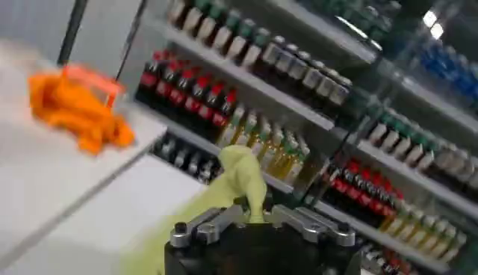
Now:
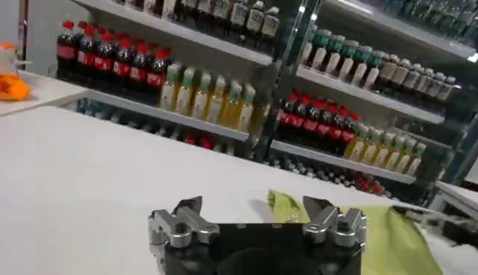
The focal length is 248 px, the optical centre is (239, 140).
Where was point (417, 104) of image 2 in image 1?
[468, 198]
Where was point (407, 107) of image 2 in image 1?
[455, 198]
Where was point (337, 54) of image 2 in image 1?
[395, 133]
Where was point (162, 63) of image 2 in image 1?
[229, 107]
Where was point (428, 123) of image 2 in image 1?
[470, 217]
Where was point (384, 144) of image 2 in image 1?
[422, 227]
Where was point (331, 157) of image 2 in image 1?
[367, 228]
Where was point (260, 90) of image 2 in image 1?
[313, 149]
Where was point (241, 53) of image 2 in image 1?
[306, 114]
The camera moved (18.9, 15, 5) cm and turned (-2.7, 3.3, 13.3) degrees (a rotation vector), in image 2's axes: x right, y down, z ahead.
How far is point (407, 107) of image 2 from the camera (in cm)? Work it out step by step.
In image 1: (455, 198)
Lens distortion: small
Corrected for the turn = (455, 198) rotated by (2.7, -3.3, -13.3) degrees = (436, 137)
Shift in y = 137 - 107 = 30 px
Pixels from centre = 137 - 140 = -3 px
Depth = (focal length · move down - pixels from centre · move ahead) / shift = (248 · 15 - (-3) · 5) / 30 = (3720 - (-15)) / 30 = 3735 / 30 = 124.5 cm
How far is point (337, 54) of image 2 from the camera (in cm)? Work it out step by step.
In image 1: (395, 133)
Lens distortion: small
Corrected for the turn = (395, 133) rotated by (2.7, -3.3, -13.3) degrees = (370, 89)
Shift in y = 89 - 54 = 35 px
Pixels from centre = 89 - 140 = -51 px
Depth = (focal length · move down - pixels from centre · move ahead) / shift = (248 · 15 - (-51) · 5) / 35 = (3720 - (-255)) / 35 = 3975 / 35 = 113.6 cm
